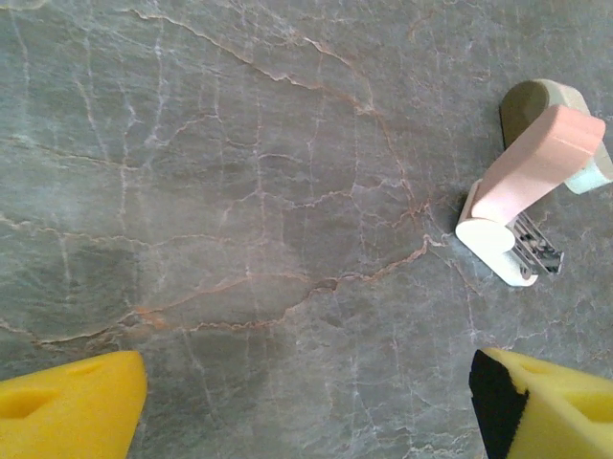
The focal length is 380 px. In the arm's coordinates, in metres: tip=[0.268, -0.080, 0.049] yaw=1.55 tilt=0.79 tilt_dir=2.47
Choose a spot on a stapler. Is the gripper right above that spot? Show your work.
Stapler: pixel (556, 145)
Going straight down, the gripper lands at: (245, 348)
Gap right in the picture: about 0.081 m
Gap up in the picture: about 0.065 m
Picture right, in the arm's axes = (cos(yaw), sin(yaw)) = (cos(1.55), sin(1.55)) = (0.021, 1.000)
Picture up, in the arm's axes = (-sin(yaw), cos(yaw)) = (-1.000, 0.021)
Move = gap right * picture right + gap up * picture up = 0.081 * (0.021, 1.000) + 0.065 * (-1.000, 0.021) = (-0.063, 0.082) m
Target = tip + move = (0.268, -0.080) + (-0.063, 0.082) = (0.205, 0.002) m
Length of the move = sqrt((-0.063)^2 + 0.082^2) = 0.103 m
Lined up (within 0.02 m)? 0.103 >= 0.02, so no
